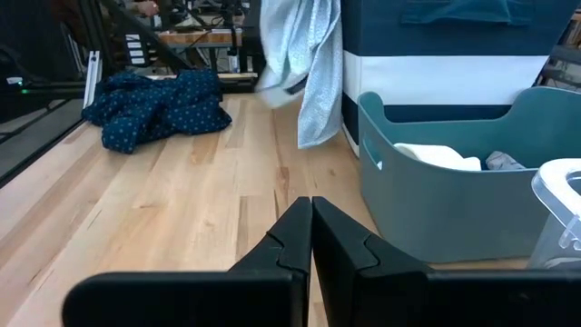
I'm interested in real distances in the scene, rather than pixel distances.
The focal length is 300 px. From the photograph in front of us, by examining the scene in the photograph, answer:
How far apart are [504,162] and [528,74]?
11.5 centimetres

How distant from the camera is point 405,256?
0.065m

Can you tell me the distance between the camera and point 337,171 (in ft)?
1.386

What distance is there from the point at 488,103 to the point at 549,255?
0.993ft

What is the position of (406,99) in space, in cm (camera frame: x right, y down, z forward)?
(15.5, -8.6, 38.9)

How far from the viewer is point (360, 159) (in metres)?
0.349

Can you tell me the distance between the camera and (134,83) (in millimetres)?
538

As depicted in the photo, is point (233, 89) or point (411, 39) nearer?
point (411, 39)

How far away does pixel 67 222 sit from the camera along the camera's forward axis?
335mm

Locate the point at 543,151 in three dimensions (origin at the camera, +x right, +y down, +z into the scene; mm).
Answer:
(331, -17, 380)

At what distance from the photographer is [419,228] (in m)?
0.254

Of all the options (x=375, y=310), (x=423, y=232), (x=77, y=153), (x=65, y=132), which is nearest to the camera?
(x=375, y=310)

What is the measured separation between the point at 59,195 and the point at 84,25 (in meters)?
0.444

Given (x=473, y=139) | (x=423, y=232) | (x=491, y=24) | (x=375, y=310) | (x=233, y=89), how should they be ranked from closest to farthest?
1. (x=375, y=310)
2. (x=423, y=232)
3. (x=491, y=24)
4. (x=473, y=139)
5. (x=233, y=89)

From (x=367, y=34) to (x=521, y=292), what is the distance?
1.164 feet

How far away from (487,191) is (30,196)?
50.4 cm

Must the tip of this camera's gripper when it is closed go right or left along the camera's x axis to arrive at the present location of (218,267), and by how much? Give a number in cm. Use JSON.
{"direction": "left", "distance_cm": 7.8}

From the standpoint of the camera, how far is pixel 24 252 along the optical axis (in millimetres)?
298

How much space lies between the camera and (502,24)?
1.101ft

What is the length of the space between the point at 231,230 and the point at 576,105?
0.432 meters

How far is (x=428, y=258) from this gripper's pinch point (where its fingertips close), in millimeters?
213

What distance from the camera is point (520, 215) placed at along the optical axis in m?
0.237

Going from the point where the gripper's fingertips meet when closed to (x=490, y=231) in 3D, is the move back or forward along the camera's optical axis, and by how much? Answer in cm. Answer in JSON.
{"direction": "forward", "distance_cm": 13.9}

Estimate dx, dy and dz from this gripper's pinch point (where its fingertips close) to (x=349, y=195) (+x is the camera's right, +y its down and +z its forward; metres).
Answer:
(0.067, 0.021, 0.266)

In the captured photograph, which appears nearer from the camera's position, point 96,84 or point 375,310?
point 375,310

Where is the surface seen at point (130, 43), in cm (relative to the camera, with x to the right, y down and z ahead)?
(-37.2, -28.4, 68.8)

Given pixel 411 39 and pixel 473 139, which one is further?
pixel 473 139
